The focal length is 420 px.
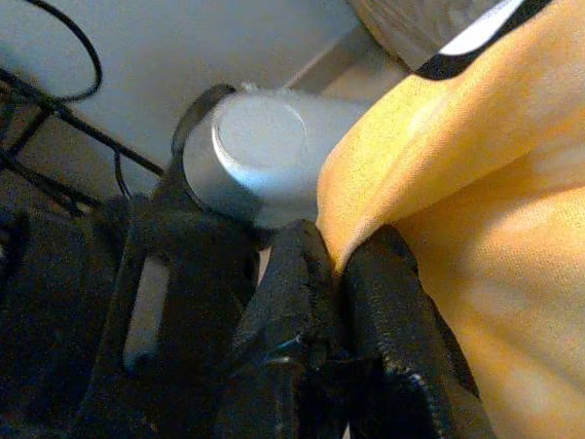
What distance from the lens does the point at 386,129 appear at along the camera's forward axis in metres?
0.079

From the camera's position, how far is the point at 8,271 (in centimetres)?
12.6

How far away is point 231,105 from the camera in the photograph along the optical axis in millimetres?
255

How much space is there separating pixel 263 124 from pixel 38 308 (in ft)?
0.527

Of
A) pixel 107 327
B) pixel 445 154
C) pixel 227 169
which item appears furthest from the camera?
pixel 227 169

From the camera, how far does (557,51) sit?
0.203 ft

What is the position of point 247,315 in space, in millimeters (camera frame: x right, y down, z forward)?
(-7, 15, 68)

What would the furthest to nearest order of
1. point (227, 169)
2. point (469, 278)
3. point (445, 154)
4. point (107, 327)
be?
point (227, 169) > point (107, 327) > point (469, 278) > point (445, 154)

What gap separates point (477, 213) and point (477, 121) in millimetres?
27

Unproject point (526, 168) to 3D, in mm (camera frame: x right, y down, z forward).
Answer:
(45, -10, 80)

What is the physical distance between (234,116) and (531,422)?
21.0cm

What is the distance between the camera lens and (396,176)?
0.239 feet

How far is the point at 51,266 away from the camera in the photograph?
132mm

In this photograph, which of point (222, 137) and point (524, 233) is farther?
point (222, 137)

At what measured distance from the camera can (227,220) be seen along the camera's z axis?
0.810ft

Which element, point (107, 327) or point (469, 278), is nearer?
point (469, 278)

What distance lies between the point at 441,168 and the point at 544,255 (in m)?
0.029

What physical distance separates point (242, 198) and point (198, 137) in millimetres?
49

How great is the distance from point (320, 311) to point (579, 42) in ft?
0.185

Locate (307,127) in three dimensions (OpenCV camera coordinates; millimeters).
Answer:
(9, -55, 252)

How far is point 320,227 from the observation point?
0.287ft

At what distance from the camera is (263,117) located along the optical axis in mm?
253
